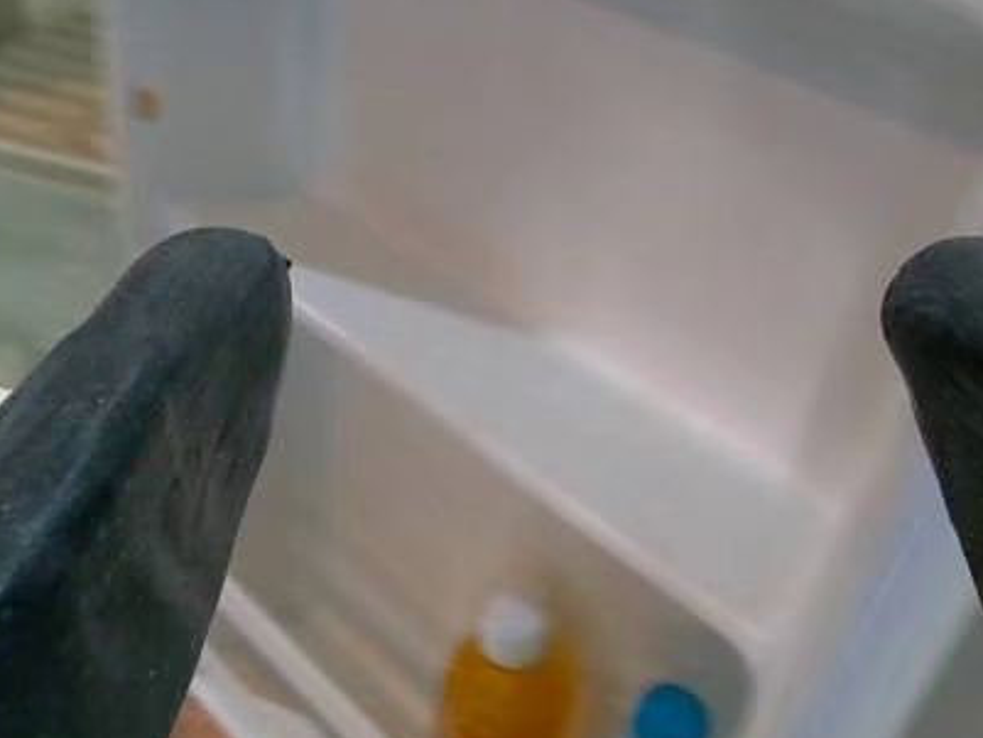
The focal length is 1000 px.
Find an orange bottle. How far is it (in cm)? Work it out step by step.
Pixel: (501, 714)
Edge pixels: (440, 712), (575, 734)
Apparent size = √((575 - 440)² + (734 - 712)²) = 137 px
True size ≈ 6.3 cm
Depth = focal length × true size / apparent size = 1000 × 6.3 / 137 = 46.0 cm
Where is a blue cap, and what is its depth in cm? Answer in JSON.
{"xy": [670, 724], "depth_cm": 38.4}
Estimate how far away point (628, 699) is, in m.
0.41
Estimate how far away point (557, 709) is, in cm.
44.5
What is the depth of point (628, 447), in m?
0.35
